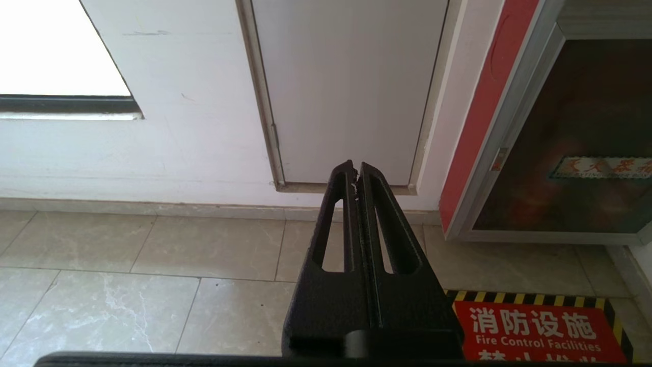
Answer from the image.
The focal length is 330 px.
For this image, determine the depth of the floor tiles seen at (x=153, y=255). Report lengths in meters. 1.367 m.
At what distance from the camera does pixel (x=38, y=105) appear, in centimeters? 115.7 cm.
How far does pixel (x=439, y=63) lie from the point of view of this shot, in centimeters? 94.5 cm.
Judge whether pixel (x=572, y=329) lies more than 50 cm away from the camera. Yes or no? Yes.
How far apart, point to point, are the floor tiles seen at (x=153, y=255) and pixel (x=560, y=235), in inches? 61.3 in.
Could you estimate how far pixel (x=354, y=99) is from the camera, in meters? 1.049 m.
